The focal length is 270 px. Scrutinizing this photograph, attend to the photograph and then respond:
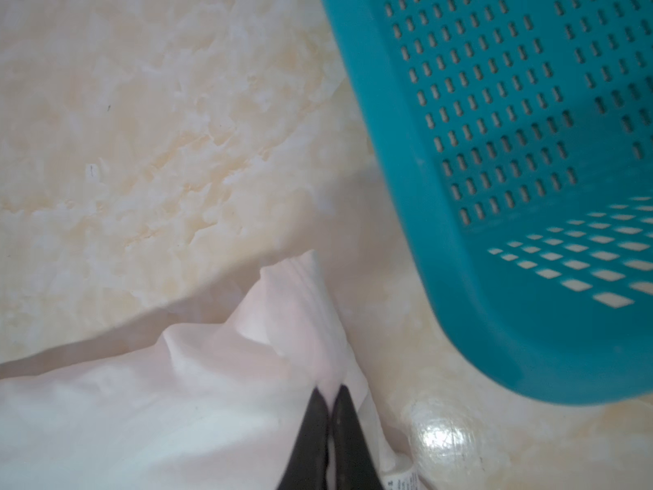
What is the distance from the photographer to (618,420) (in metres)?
0.156

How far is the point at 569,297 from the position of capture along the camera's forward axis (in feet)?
0.297

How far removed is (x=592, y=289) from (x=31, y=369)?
0.358 meters

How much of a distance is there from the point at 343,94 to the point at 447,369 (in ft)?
0.594

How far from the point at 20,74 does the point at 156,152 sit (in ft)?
0.481

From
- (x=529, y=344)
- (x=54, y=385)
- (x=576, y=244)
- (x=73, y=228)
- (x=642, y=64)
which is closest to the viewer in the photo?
(x=529, y=344)

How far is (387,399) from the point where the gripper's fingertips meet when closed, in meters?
0.101

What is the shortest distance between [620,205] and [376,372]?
0.165m

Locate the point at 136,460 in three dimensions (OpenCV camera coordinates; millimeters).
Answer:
(-130, 137, 188)

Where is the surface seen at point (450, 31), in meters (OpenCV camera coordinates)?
(0.079, -0.128, 0.174)

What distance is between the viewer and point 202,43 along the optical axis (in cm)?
20.5

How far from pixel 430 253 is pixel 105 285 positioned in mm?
242

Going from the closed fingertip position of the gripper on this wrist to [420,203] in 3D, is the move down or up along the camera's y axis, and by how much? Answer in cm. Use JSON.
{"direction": "up", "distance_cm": 6.1}

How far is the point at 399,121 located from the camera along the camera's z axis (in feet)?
0.251

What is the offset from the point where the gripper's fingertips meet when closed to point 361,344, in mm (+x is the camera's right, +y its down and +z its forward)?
(23, 11, 85)

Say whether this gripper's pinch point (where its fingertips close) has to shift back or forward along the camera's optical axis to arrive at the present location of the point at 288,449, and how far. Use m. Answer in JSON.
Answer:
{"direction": "forward", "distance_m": 0.074}

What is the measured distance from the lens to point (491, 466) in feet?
0.544

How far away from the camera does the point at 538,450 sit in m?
0.162

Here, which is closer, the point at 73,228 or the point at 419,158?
the point at 419,158

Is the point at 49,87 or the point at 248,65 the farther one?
the point at 49,87

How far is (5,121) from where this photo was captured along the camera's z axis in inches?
9.12

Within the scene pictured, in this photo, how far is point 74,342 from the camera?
214 millimetres

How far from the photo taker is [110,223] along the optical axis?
0.697 feet

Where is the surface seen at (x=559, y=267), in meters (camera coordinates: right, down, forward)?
(0.095, 0.008, 0.111)

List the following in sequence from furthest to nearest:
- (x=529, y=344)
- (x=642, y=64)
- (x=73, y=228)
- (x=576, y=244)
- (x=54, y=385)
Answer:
(x=73, y=228)
(x=54, y=385)
(x=642, y=64)
(x=576, y=244)
(x=529, y=344)

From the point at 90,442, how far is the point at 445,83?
0.330 m

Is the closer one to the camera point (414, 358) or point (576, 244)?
point (576, 244)
